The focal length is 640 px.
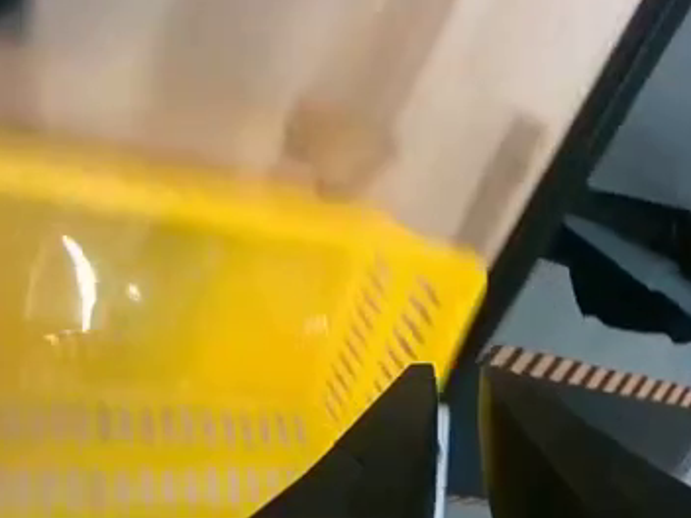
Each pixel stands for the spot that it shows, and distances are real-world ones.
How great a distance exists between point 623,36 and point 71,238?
0.21 metres

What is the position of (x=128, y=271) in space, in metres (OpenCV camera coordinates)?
(-0.076, 0.005, 0.231)

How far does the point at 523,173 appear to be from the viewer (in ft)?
0.83

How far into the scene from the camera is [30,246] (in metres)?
0.22

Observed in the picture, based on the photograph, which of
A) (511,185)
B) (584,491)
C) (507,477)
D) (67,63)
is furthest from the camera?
(511,185)

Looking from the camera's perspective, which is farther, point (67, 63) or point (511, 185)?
point (511, 185)

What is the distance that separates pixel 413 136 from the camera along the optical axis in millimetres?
230

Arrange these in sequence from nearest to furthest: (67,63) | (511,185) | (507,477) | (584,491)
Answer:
(584,491) → (507,477) → (67,63) → (511,185)

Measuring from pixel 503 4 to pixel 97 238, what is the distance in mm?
156

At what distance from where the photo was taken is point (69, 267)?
22.5cm

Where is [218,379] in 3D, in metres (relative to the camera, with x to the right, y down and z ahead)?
(-0.052, 0.051, 0.271)

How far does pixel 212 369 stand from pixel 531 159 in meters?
0.15

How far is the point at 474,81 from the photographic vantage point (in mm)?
223

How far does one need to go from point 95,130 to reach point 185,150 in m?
0.03

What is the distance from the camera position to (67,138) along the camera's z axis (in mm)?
200

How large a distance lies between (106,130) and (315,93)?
0.07m

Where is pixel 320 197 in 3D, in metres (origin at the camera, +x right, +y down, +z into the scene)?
(-0.008, -0.022, 0.235)

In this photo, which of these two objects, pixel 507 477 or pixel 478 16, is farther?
pixel 478 16

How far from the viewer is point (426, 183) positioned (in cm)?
24.4

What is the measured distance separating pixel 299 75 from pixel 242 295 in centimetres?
8.8

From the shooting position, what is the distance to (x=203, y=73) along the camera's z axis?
198 millimetres

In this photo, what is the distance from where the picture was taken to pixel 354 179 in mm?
234

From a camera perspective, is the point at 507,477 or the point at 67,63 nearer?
the point at 507,477
